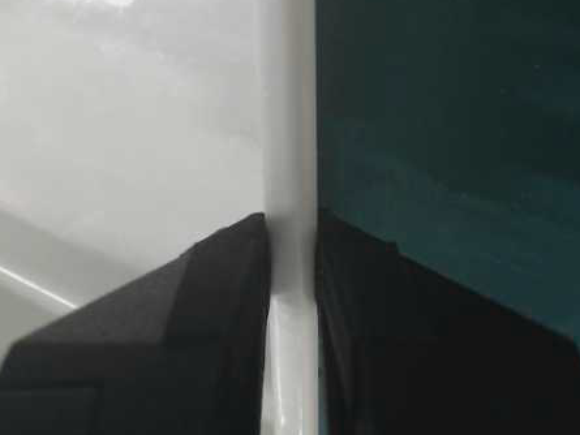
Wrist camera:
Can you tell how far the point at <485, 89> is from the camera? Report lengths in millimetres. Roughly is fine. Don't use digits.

one hundred sixty-nine millimetres

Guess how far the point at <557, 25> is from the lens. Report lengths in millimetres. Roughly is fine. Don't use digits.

one hundred fifty-five millimetres

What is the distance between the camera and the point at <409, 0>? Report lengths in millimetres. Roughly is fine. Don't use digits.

one hundred sixty-nine millimetres

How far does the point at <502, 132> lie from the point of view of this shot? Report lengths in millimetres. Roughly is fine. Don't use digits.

one hundred seventy-one millimetres

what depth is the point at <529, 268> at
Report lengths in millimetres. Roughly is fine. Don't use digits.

one hundred eighty-one millimetres

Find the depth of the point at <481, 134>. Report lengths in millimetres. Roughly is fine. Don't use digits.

one hundred seventy-four millimetres

